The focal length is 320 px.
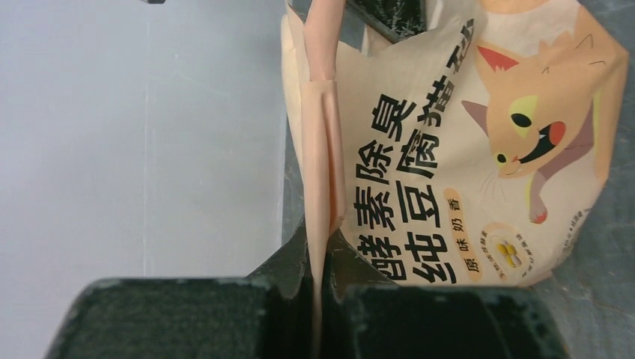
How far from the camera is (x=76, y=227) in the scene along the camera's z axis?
42.9 centimetres

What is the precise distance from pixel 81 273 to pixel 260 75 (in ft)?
1.350

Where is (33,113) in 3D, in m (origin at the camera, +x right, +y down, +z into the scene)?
(-0.357, -0.083, 0.395)

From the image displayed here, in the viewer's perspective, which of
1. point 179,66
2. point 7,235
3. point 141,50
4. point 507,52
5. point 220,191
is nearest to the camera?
point 507,52

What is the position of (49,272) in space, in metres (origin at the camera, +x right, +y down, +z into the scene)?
(-0.353, 0.120, 0.413)

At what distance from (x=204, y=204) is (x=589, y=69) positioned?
0.509 meters

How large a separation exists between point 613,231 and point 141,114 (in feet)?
1.840

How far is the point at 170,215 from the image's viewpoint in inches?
19.88

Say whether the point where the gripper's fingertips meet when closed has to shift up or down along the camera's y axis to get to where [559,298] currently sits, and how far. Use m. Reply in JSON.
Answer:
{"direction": "down", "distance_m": 0.088}

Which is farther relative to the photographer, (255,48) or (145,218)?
(255,48)

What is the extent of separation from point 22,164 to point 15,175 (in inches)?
0.57

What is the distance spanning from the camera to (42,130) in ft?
1.315

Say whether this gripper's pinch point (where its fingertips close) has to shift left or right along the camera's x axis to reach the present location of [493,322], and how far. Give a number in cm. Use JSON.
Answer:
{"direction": "right", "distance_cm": 1.9}

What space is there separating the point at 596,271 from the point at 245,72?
1.775 feet

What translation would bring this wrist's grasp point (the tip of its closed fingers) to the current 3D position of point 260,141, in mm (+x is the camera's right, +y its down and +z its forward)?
(-113, -90, 446)

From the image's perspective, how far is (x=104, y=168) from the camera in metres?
0.445

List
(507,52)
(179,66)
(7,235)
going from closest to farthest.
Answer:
(507,52), (7,235), (179,66)

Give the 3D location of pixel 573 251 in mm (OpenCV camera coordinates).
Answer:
(219, 63, 280)

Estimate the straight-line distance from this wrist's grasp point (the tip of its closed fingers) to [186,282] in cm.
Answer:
11.5

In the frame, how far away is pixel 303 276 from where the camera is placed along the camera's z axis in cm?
8.0

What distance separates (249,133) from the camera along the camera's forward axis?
58.1 centimetres

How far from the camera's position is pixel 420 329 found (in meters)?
0.031

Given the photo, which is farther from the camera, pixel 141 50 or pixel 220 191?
pixel 220 191

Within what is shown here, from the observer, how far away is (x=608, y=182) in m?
0.263

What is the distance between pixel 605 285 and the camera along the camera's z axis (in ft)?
0.870

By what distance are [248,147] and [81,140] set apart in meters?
0.243

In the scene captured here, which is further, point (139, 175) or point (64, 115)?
point (139, 175)
